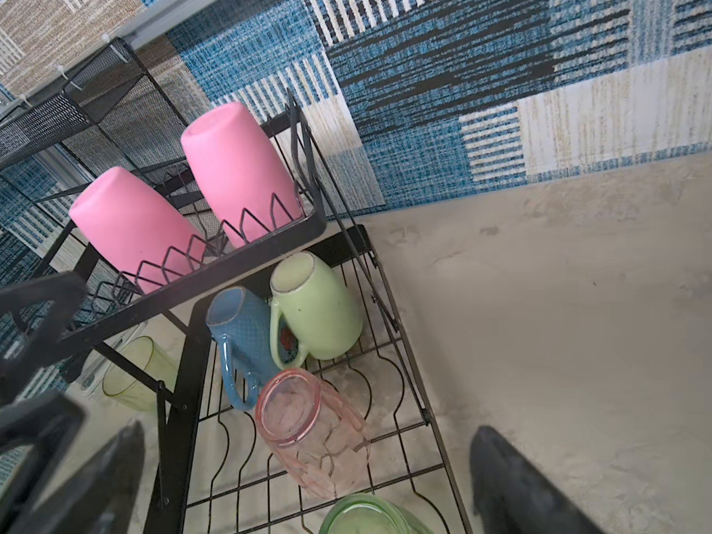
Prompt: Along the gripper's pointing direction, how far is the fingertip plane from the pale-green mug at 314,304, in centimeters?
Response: Around 26.6cm.

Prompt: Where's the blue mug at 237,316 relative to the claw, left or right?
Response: Left.

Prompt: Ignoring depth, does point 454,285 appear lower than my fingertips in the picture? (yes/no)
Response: No.

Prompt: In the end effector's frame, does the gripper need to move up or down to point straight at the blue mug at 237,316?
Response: Down.

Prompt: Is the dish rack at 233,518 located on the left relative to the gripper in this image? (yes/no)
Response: Yes.

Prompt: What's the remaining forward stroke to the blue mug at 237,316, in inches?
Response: Around 10.6in.

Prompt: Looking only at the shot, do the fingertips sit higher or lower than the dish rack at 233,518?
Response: Higher.

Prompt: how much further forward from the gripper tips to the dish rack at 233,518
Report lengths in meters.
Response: Around 0.161m.

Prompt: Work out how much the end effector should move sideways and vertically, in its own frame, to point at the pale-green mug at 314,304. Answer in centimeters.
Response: 0.6cm right / 14.7cm down.

